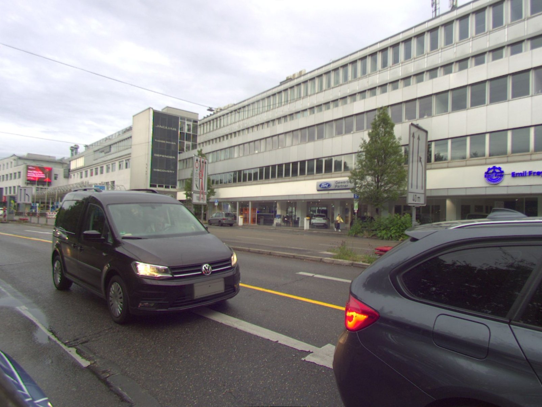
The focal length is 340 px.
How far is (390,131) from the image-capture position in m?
24.9

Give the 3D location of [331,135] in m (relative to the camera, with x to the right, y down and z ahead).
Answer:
(6.22, -6.83, 34.63)

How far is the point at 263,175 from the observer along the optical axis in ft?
167

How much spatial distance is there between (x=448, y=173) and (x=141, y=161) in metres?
52.0

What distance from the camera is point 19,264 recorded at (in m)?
9.40

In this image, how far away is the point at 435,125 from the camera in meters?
24.9

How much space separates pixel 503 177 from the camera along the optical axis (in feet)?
69.3

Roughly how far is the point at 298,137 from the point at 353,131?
7.60 metres

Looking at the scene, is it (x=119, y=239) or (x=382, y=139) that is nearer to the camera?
(x=119, y=239)

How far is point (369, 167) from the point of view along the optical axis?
24260 millimetres

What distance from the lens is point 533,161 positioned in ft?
65.6

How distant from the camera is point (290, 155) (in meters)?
37.9

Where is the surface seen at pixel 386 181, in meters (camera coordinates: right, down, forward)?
(9.60, -1.77, 27.71)

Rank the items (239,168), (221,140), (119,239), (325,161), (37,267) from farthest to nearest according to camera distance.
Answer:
(221,140)
(239,168)
(325,161)
(37,267)
(119,239)

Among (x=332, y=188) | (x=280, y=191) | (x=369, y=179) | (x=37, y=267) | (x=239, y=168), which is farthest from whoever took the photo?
(x=239, y=168)

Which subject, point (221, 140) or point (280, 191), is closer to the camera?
point (280, 191)

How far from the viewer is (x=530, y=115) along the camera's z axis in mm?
20245

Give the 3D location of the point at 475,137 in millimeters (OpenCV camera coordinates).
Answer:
(15535, -4874, 25126)

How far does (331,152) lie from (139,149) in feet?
138

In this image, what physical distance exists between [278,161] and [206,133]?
2817cm

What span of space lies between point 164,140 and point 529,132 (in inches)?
2107

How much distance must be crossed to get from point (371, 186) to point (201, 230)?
20.9 meters

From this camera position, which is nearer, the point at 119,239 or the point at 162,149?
the point at 119,239
